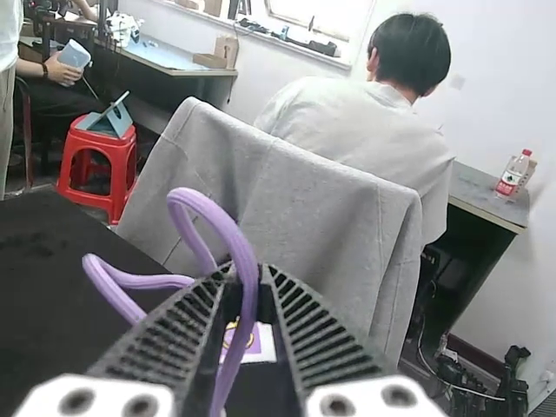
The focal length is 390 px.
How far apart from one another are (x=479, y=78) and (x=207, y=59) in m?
1.553

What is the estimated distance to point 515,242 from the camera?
1.638 m

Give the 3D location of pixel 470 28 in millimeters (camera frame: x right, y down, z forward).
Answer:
(866, -771, 1728)

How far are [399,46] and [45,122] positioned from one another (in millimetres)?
1595

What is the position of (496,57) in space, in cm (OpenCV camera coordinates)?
(96.5, -63.1, 170.2)

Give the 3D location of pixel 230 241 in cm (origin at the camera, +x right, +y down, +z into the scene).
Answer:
(-1.4, 1.2, 12.7)

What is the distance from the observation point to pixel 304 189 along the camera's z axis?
27.90 inches

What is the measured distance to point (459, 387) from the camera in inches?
62.61

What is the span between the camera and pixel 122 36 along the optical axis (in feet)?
7.758

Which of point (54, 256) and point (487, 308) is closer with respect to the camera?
point (54, 256)

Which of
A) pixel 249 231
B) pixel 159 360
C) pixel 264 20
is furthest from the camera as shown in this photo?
pixel 264 20

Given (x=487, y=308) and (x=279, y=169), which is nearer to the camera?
(x=279, y=169)

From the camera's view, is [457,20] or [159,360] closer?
[159,360]

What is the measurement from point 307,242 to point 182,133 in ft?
1.028

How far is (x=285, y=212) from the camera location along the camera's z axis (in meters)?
0.722

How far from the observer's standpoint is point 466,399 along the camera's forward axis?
1.546 m

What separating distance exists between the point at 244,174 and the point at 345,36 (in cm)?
168.0

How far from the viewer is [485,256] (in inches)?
68.22

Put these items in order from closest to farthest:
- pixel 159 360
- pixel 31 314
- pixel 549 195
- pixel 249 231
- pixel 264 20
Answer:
pixel 159 360
pixel 31 314
pixel 249 231
pixel 549 195
pixel 264 20

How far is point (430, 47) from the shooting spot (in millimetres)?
911

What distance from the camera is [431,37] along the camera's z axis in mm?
909

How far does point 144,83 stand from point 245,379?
7.991 ft

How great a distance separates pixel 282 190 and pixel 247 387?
337mm
